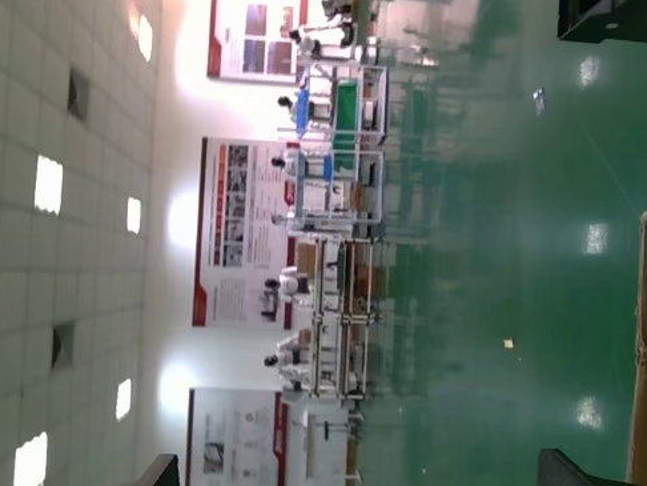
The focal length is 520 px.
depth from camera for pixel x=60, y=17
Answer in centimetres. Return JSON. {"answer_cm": 483.1}
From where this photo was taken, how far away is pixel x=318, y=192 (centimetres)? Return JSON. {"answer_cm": 692.2}
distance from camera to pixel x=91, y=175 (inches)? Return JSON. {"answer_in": 221.7}
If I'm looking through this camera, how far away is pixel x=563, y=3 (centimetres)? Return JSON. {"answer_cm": 52.8}
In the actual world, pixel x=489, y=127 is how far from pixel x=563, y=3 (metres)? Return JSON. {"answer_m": 2.941}
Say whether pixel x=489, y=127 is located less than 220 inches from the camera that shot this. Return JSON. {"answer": true}
